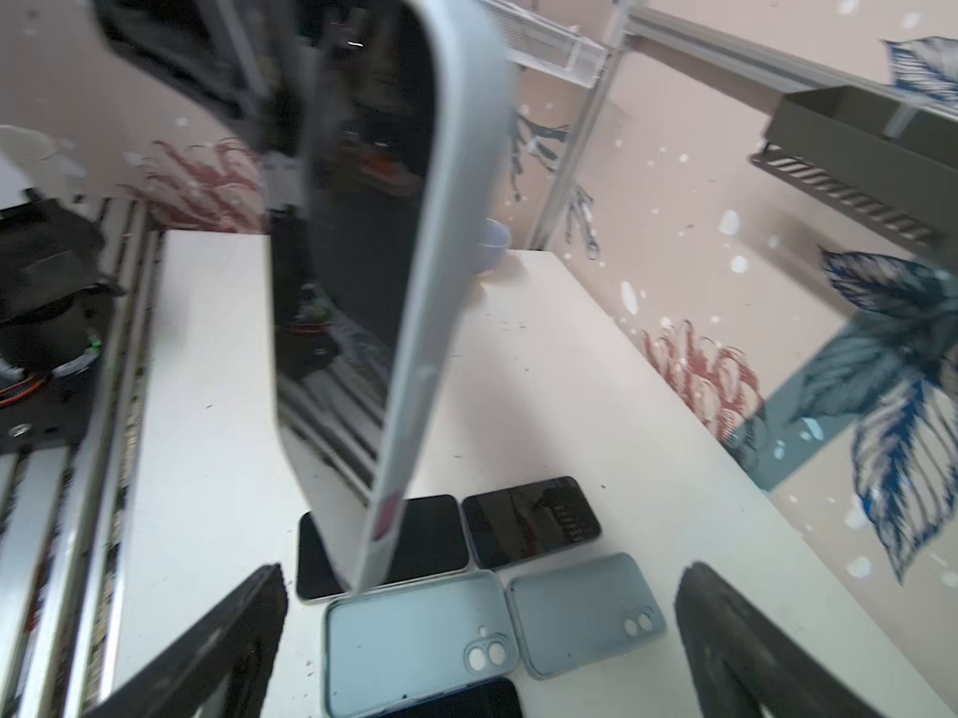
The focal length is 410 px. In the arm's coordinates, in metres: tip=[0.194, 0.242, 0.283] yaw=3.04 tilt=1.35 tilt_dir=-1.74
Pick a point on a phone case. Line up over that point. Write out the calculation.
Phone case: pixel (584, 611)
Where the gripper would land: below the image
Error right in the image: about 0.187 m
Error up in the image: about 0.101 m
Image right, in the arm's axes = (cos(yaw), sin(yaw)) = (cos(3.04), sin(3.04)) = (-0.995, 0.101)
Image up, in the arm's axes = (-sin(yaw), cos(yaw)) = (-0.101, -0.995)
Move = error right * image right + error up * image up = 0.187 * (-0.995, 0.101) + 0.101 * (-0.101, -0.995) = (-0.196, -0.082) m
New position = tip + move = (0.194, 0.242) + (-0.196, -0.082) = (-0.002, 0.160) m
Length of the move = sqrt((-0.196)^2 + (-0.082)^2) = 0.212 m
Lined up before the move (within 0.02 m)? 0.212 >= 0.02, so no
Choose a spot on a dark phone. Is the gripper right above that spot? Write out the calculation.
Dark phone: pixel (524, 522)
Where the gripper would land: below the image
Error right in the image: about 0.132 m
Error up in the image: about 0.174 m
Image right, in the arm's axes = (cos(yaw), sin(yaw)) = (cos(3.04), sin(3.04)) = (-0.995, 0.101)
Image up, in the arm's axes = (-sin(yaw), cos(yaw)) = (-0.101, -0.995)
Move = error right * image right + error up * image up = 0.132 * (-0.995, 0.101) + 0.174 * (-0.101, -0.995) = (-0.149, -0.160) m
New position = tip + move = (0.194, 0.242) + (-0.149, -0.160) = (0.045, 0.082) m
Length of the move = sqrt((-0.149)^2 + (-0.160)^2) = 0.219 m
Lined up (within 0.02 m)? 0.219 >= 0.02, so no
